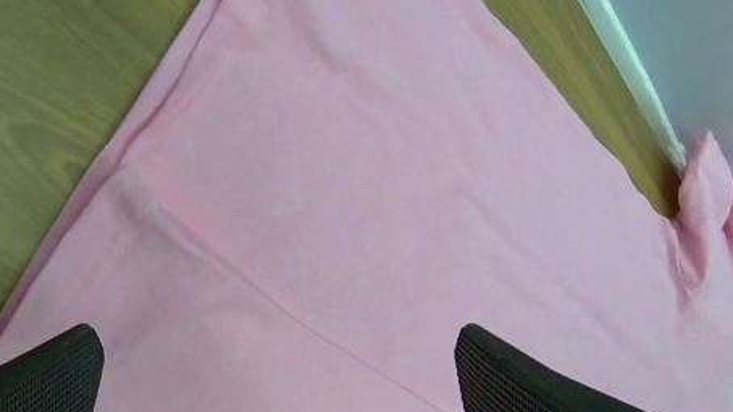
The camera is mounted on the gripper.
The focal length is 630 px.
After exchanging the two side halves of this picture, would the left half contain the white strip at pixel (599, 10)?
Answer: yes
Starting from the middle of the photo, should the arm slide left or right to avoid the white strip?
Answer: left
